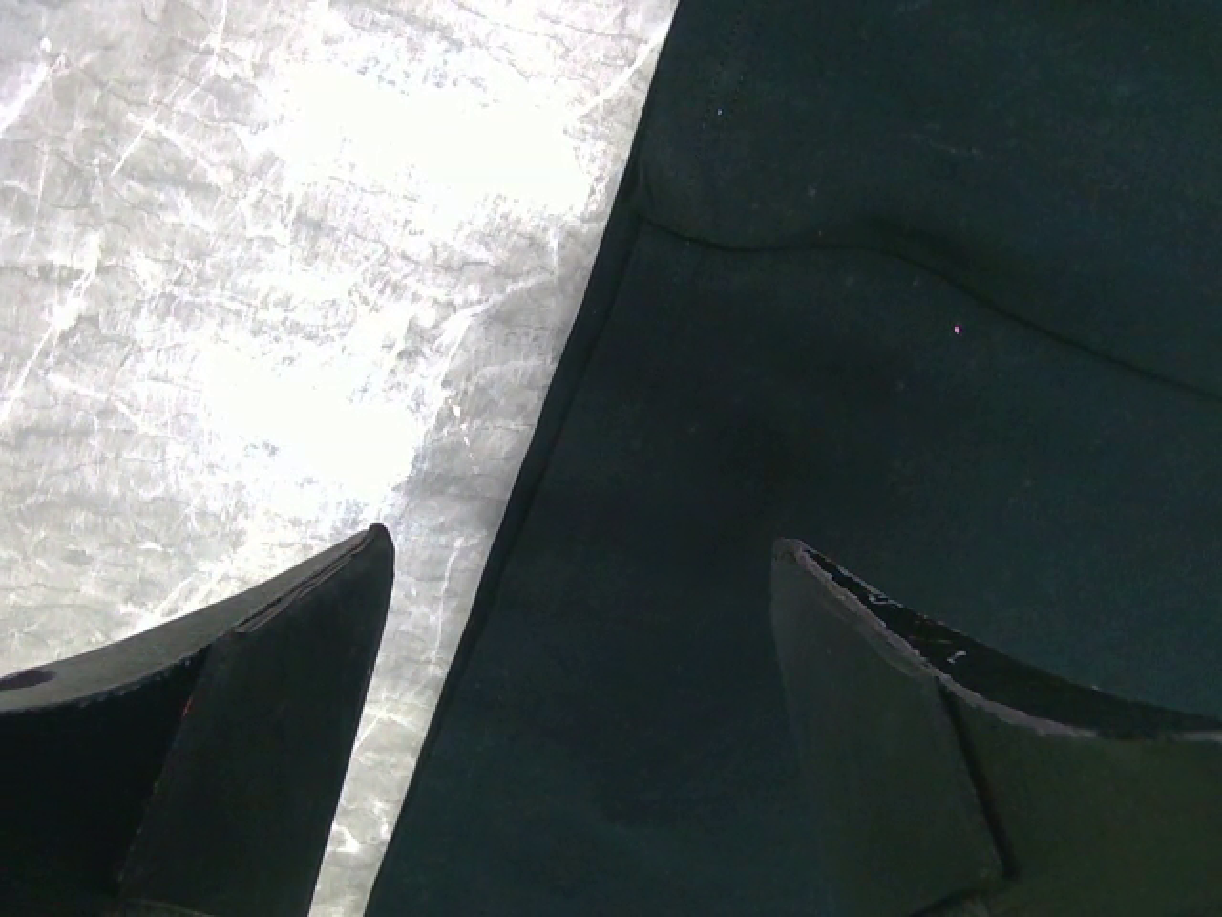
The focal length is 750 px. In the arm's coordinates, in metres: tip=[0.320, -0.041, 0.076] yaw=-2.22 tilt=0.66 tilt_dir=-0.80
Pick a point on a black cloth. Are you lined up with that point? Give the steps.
Black cloth: pixel (898, 325)
Spot straight below the gripper: (563, 473)
Error right in the image ≈ 0.094 m
Error up in the image ≈ 0.042 m
Image right, in the arm's axes = (cos(yaw), sin(yaw)) = (cos(-2.22), sin(-2.22)) = (-0.605, -0.797)
Image up, in the arm's axes = (-sin(yaw), cos(yaw)) = (0.797, -0.605)
Move = error right × image right + error up × image up = 0.094 × (-0.605, -0.797) + 0.042 × (0.797, -0.605) = (-0.023, -0.100) m
Target = tip + move = (0.320, -0.041) + (-0.023, -0.100) = (0.297, -0.141) m
Distance to move = √((-0.023)² + (-0.100)²) = 0.103 m
Lined up (within 0.02 m)? 0.103 ≥ 0.02, so no
